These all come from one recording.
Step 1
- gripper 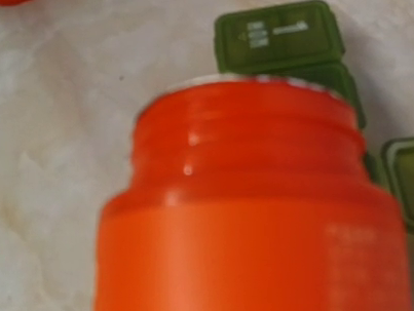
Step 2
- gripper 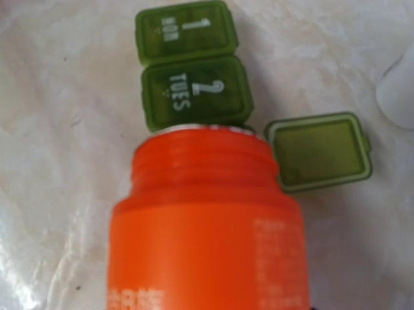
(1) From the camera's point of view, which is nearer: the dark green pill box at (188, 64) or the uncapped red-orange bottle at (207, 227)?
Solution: the uncapped red-orange bottle
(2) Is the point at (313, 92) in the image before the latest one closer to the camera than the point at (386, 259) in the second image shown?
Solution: yes
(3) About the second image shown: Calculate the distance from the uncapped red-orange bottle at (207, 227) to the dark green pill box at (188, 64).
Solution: 8.1 centimetres
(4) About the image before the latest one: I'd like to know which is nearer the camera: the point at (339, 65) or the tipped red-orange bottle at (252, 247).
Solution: the tipped red-orange bottle at (252, 247)
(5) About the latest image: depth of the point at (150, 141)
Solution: 8.0 centimetres
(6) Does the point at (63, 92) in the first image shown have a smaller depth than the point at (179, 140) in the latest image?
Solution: no
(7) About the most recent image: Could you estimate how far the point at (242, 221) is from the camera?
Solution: 6.4 centimetres
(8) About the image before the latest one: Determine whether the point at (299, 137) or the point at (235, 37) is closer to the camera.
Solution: the point at (299, 137)
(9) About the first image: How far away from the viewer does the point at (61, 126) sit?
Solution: 19.6 centimetres
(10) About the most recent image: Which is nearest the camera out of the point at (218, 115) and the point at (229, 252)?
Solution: the point at (229, 252)
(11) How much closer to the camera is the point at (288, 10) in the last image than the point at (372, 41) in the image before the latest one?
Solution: 2.8 centimetres
